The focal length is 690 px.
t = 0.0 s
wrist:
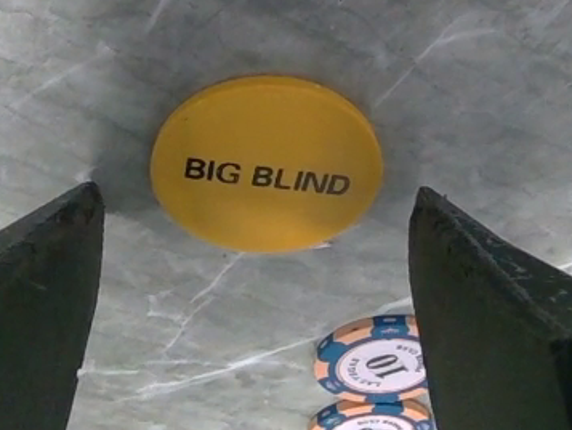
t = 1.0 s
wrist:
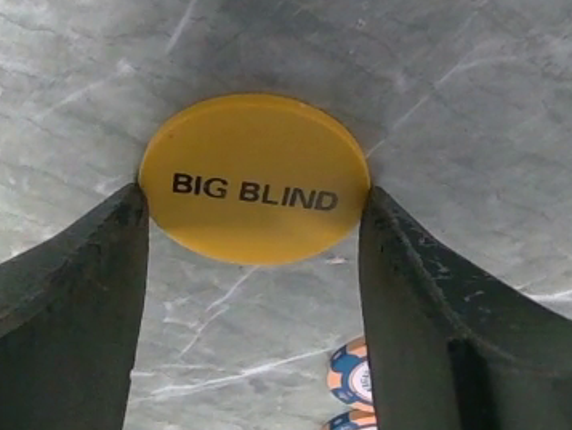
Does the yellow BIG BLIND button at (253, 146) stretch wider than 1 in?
Yes
